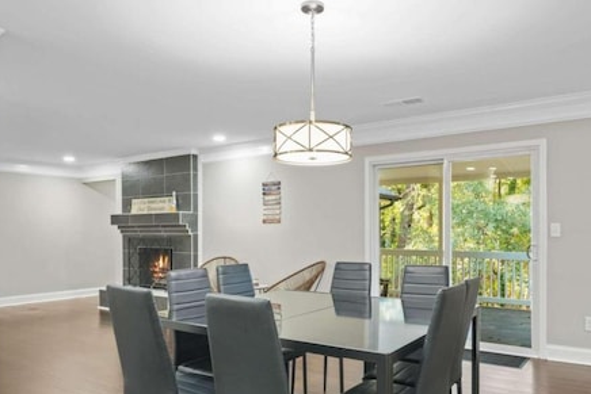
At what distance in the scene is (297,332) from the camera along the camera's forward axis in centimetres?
218

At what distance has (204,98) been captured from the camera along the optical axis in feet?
14.2

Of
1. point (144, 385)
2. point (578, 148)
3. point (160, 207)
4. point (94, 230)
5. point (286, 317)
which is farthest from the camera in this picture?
point (94, 230)

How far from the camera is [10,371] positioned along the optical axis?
4.06 meters

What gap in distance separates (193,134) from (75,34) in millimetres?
2959

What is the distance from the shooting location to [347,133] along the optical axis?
262cm

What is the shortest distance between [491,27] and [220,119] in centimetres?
307

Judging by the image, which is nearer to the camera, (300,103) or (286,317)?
(286,317)

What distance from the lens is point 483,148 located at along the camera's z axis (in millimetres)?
4672

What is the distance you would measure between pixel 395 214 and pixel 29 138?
4.72 metres

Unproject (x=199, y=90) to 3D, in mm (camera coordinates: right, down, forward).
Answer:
(-806, -898, 4085)

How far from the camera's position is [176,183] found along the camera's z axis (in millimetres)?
7154

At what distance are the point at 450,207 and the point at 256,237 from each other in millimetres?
2662

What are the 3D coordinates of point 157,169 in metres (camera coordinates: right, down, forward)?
(-2.13, -0.40, 7.42)

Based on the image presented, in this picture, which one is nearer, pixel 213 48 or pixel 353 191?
pixel 213 48

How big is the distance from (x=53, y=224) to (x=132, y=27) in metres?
6.77

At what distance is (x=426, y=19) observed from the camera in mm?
2716

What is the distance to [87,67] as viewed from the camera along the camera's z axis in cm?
356

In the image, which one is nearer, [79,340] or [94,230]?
[79,340]

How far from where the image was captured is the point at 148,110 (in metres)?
4.78

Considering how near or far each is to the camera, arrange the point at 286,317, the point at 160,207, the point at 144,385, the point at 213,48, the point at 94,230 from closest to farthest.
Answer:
the point at 144,385 → the point at 286,317 → the point at 213,48 → the point at 160,207 → the point at 94,230

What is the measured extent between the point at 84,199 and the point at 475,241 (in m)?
7.23

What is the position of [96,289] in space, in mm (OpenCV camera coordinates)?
(-3849, 1806, 9117)
